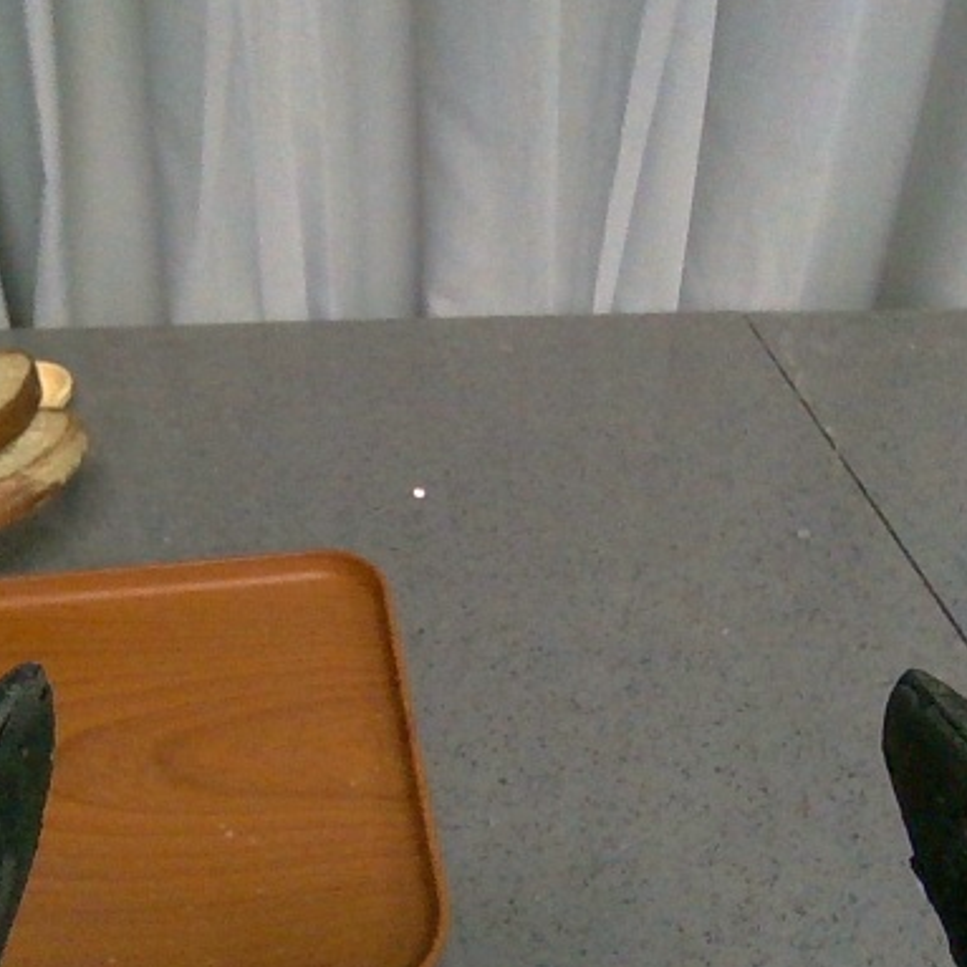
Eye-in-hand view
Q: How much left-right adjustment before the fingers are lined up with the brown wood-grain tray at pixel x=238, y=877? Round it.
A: The lateral shift required before the jaws line up with the brown wood-grain tray at pixel x=238, y=877 is 6 centimetres to the left.
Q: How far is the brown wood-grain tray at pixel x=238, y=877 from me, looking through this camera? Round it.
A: The brown wood-grain tray at pixel x=238, y=877 lies at roughly 35 centimetres from the camera.
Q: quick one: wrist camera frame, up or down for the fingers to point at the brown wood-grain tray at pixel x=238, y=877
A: In the wrist camera image, pointing straight at the brown wood-grain tray at pixel x=238, y=877 requires the gripper to move down.
